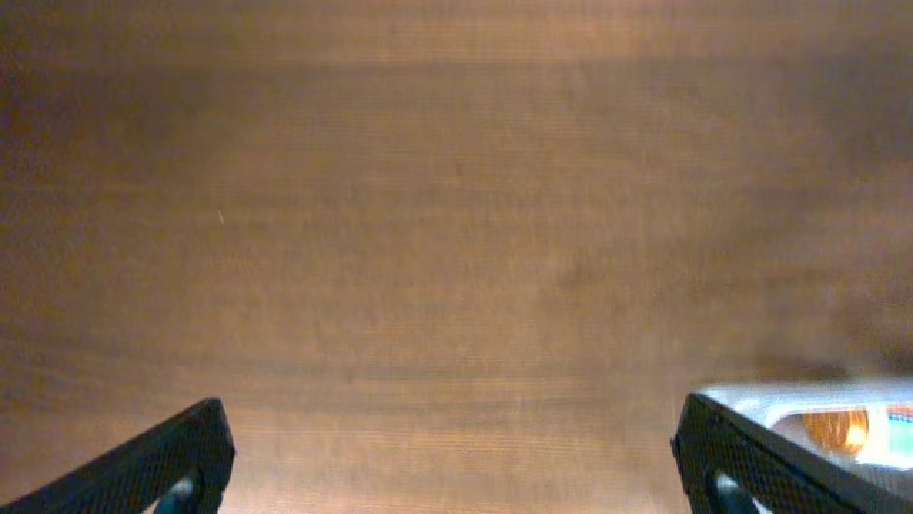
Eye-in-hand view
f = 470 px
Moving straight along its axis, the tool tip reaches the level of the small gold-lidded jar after 131 mm.
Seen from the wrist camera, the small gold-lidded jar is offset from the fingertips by 228 mm to the right.
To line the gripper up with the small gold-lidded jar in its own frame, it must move 140 mm down.
